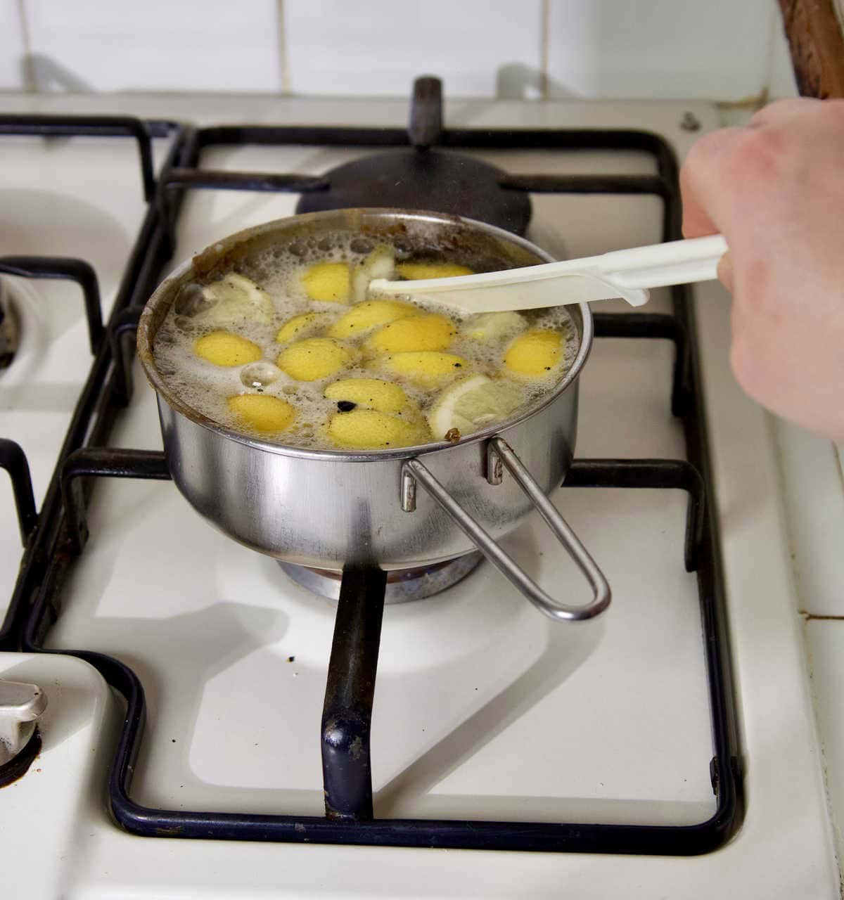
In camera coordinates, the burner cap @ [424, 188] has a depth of 793 millimetres.
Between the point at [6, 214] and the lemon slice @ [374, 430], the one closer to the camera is the lemon slice @ [374, 430].
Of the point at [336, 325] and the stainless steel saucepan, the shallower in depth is the stainless steel saucepan.
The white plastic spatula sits 600 millimetres from the camera.
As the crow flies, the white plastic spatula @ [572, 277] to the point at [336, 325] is 118 millimetres.
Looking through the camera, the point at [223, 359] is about 657 millimetres away.
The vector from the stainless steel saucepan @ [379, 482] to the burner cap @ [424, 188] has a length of 265 millimetres.
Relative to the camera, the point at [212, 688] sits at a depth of 617 millimetres.
